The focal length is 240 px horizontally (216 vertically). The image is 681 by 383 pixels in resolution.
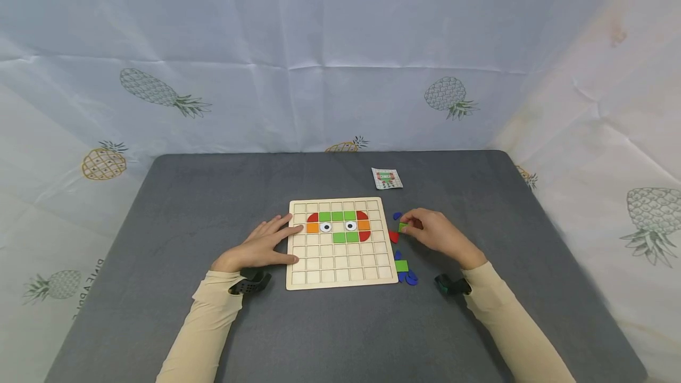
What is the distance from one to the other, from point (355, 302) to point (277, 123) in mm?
469

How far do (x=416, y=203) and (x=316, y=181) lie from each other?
10.18 inches

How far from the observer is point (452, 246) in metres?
0.43

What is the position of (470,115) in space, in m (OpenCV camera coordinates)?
(0.328, -0.211, 0.619)

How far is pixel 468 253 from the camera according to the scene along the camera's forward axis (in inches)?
16.53

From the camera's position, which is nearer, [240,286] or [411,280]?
[240,286]

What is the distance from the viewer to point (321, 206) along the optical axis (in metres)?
0.59

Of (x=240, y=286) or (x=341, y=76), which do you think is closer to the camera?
(x=240, y=286)

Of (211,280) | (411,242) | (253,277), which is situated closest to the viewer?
(211,280)

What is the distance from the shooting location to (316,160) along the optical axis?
678mm

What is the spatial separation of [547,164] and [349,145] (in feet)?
1.64

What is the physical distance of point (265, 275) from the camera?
17.51 inches

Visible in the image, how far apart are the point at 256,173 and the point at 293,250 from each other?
0.25m

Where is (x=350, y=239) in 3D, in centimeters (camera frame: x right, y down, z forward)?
(2.1, 11.8, 54.2)

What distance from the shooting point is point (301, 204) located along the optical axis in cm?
59.2

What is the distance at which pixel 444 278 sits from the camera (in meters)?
0.47

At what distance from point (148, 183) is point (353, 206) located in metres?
0.51

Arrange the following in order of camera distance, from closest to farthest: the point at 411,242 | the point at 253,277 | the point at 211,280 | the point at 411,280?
the point at 211,280
the point at 253,277
the point at 411,280
the point at 411,242

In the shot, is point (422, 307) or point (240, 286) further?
point (422, 307)

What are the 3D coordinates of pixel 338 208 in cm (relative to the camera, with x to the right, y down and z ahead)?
(-0.5, 4.6, 58.8)

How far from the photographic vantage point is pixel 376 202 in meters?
0.60

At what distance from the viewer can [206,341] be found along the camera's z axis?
0.37 meters

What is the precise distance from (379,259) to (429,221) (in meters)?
0.14
